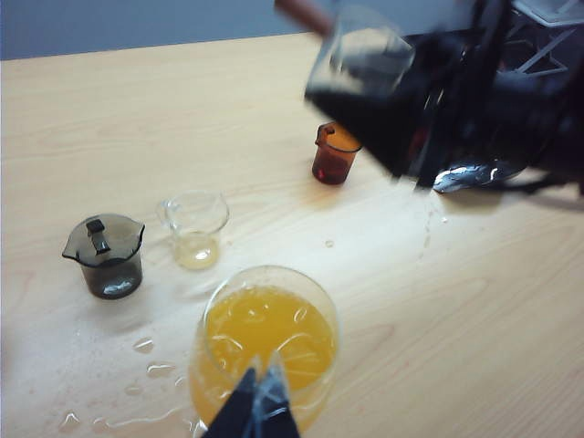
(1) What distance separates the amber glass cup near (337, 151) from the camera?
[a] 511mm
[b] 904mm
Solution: a
